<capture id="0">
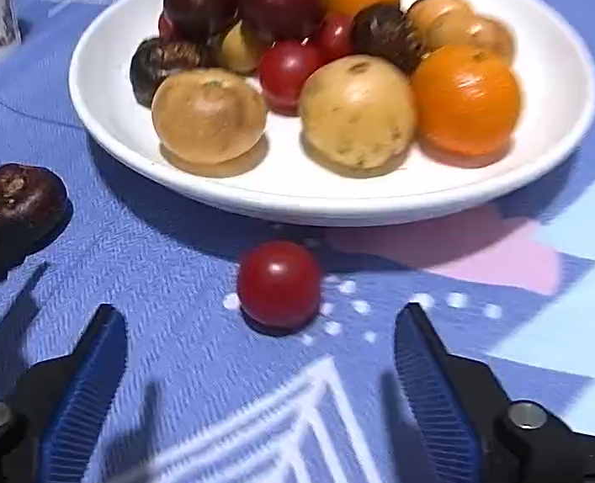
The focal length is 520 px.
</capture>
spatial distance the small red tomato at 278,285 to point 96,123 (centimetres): 10
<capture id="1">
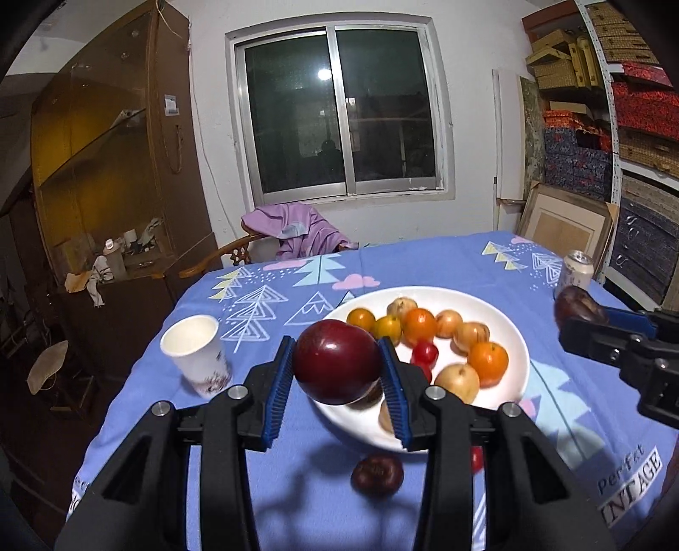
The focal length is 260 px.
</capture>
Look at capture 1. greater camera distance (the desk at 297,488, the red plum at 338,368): desk
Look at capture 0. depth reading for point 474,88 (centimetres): 18
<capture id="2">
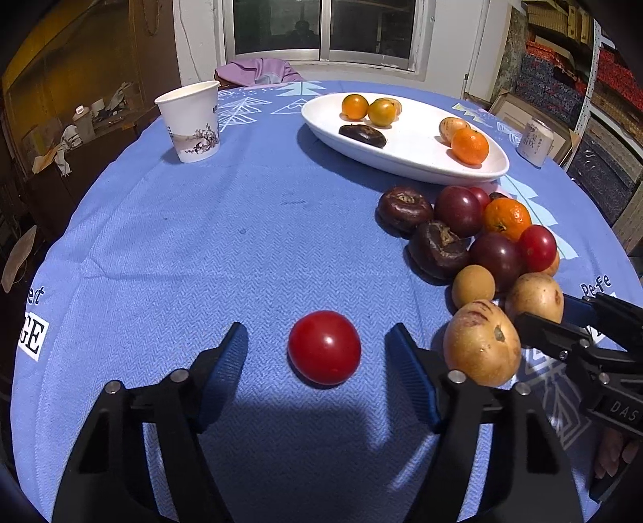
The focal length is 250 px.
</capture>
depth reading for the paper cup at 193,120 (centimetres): 20
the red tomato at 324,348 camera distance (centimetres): 9
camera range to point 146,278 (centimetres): 14
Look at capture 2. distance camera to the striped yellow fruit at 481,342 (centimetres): 9
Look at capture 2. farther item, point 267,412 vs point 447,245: point 447,245
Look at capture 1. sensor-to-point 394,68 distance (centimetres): 110
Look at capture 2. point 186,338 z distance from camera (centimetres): 12
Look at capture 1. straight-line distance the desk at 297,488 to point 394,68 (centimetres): 171
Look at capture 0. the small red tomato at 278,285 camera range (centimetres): 15
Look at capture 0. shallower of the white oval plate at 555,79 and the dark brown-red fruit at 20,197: dark brown-red fruit
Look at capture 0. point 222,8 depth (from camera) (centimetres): 23
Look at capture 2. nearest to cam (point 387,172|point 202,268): point 202,268
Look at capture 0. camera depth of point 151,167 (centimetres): 16
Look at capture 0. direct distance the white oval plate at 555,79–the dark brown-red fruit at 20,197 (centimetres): 25
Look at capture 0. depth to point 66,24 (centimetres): 33
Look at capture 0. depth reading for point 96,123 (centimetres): 18
